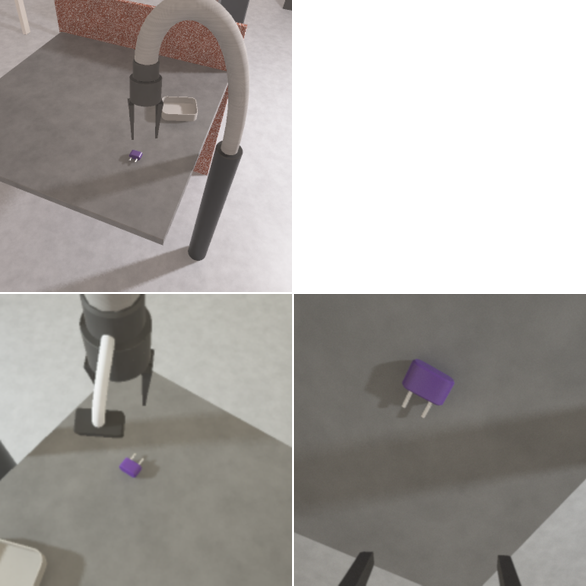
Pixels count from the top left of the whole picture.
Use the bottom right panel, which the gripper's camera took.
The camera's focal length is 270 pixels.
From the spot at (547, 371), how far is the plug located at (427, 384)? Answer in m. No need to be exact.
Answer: Looks like 0.10 meters.
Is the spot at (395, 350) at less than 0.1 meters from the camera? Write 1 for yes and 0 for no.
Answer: 0
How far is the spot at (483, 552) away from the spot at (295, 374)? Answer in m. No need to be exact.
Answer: Looks like 0.27 meters.
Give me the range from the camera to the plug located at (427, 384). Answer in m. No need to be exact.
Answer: It's 0.22 meters away.
